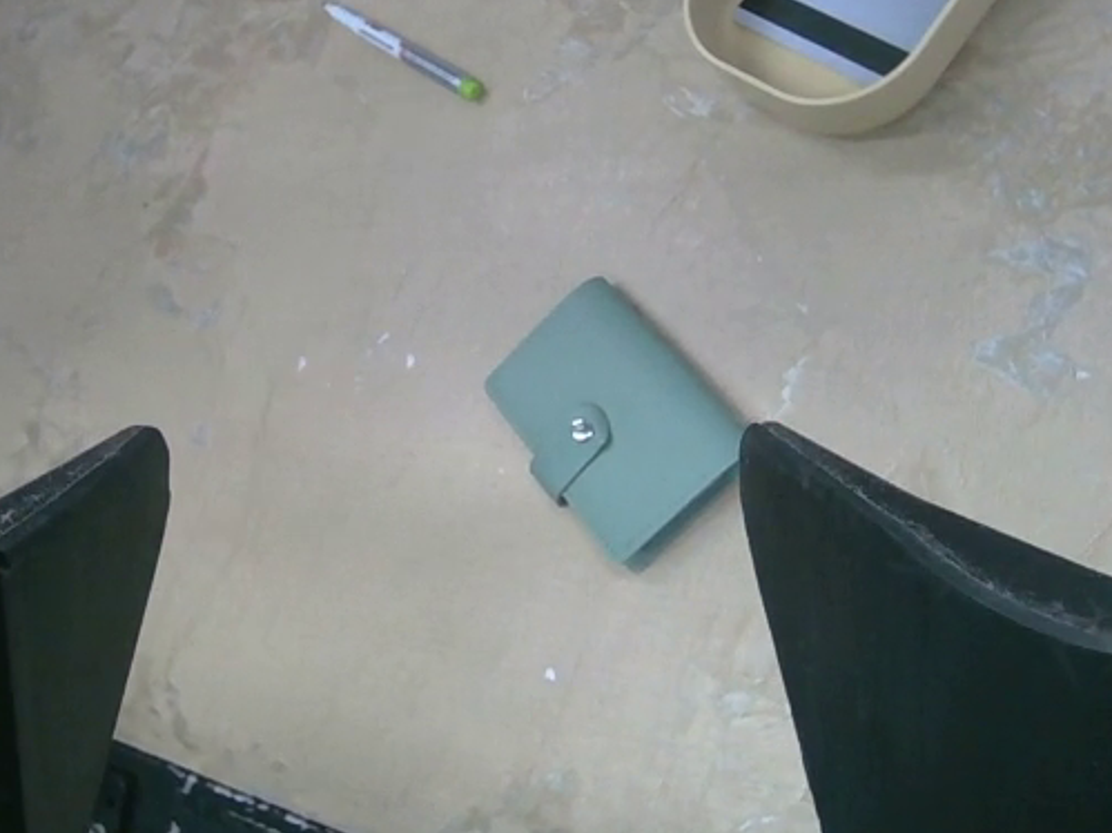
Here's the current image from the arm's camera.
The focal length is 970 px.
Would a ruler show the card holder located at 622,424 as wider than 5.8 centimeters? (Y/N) Y
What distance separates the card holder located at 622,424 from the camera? About 40 centimeters from the camera.
